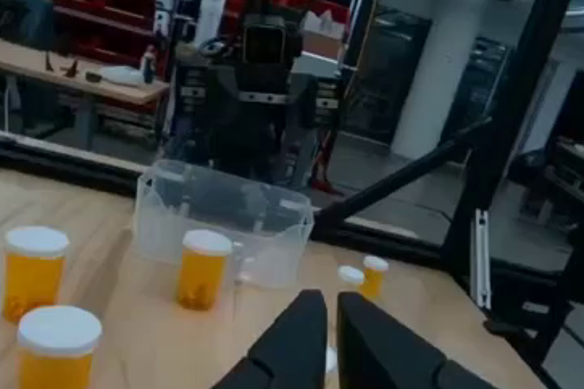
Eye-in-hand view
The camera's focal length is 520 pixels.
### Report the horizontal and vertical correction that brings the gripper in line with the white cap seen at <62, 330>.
Left: 13.9 cm, down: 9.7 cm.

